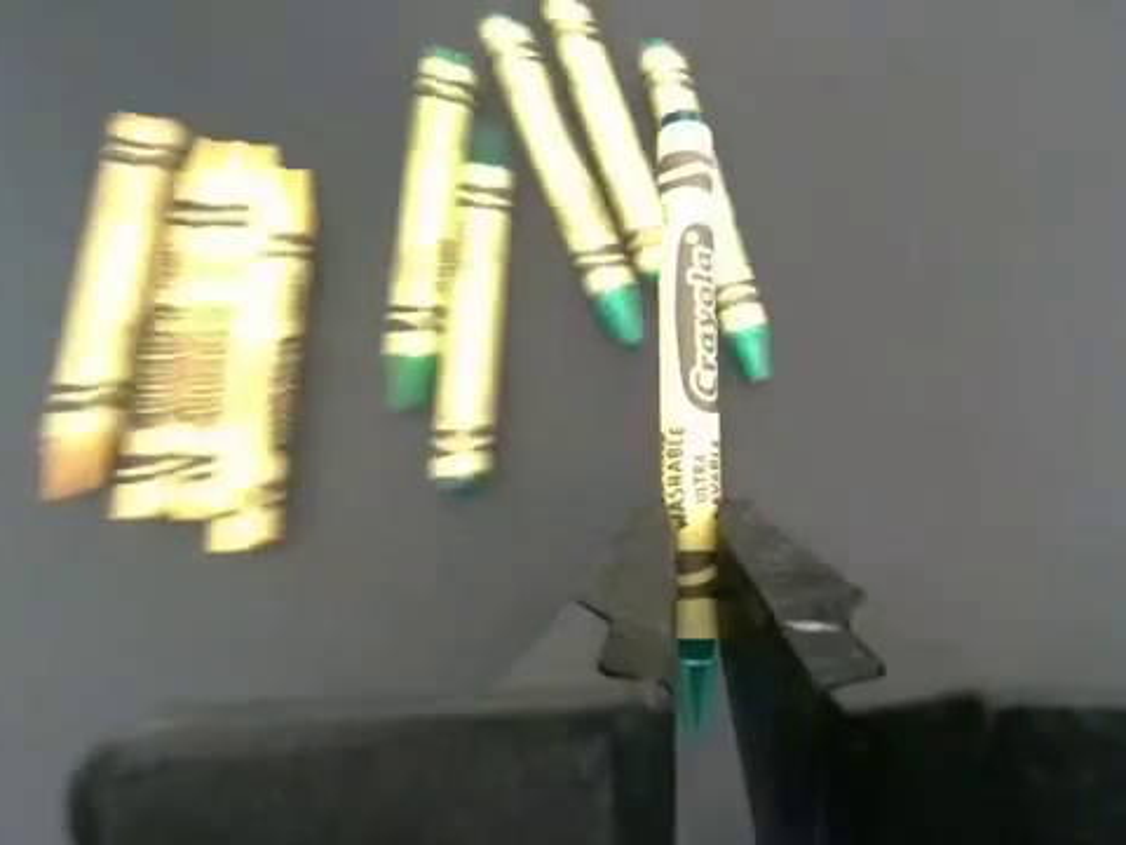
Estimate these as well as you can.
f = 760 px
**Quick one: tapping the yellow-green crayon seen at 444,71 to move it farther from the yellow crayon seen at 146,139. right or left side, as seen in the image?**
Left.

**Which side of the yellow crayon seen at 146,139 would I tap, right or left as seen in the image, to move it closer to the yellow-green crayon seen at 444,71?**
Left.

